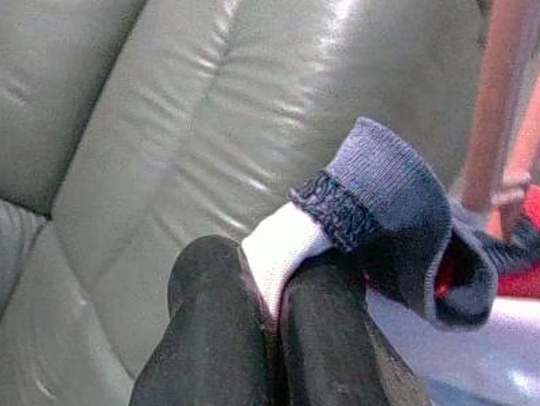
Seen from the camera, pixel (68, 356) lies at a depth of 698 mm.
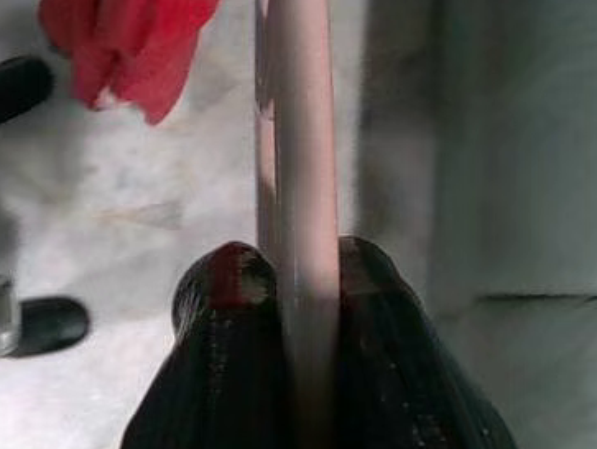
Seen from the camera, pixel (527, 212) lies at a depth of 534 mm.
